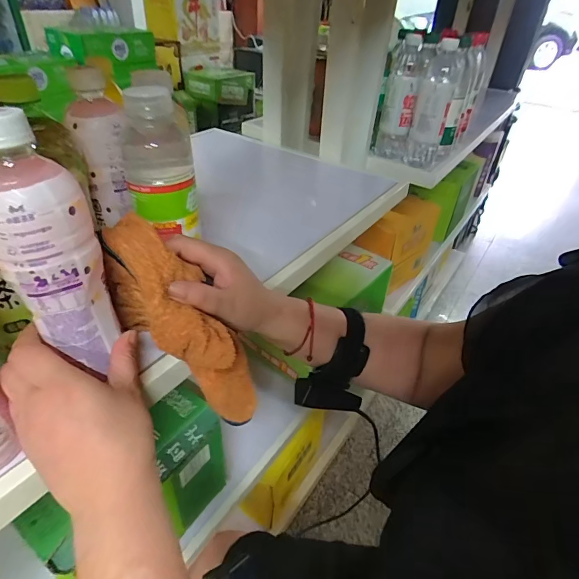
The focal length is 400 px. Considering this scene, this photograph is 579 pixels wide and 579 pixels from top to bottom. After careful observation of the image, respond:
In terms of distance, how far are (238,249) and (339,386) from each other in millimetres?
516

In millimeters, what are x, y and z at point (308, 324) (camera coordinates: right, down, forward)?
(19, 35, 395)

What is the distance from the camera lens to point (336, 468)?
1128mm

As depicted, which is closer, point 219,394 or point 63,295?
point 63,295

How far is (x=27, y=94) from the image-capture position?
0.317m

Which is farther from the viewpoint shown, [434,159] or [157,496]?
[434,159]

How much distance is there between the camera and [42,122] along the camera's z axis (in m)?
0.335

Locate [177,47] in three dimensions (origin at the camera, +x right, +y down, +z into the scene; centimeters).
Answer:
(-51.2, -111.2, 182.7)

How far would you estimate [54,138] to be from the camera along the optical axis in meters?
0.339

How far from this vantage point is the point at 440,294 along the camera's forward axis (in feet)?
5.828

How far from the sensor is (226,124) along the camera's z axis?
2071 mm

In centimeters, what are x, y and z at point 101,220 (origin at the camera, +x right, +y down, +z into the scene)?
(-20.0, -7.4, 42.3)

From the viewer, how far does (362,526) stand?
1.038 meters

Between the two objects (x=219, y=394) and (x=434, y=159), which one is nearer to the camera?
(x=219, y=394)

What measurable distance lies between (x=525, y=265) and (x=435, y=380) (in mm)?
2392

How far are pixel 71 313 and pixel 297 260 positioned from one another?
29.0cm

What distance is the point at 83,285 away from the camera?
273 mm

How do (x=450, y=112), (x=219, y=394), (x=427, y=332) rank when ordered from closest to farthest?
1. (x=219, y=394)
2. (x=427, y=332)
3. (x=450, y=112)

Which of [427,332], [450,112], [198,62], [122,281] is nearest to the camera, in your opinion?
[122,281]

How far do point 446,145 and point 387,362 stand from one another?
2.020ft

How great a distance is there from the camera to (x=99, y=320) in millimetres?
299

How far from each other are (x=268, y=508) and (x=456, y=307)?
132.8 centimetres

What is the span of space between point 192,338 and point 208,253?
0.082 meters
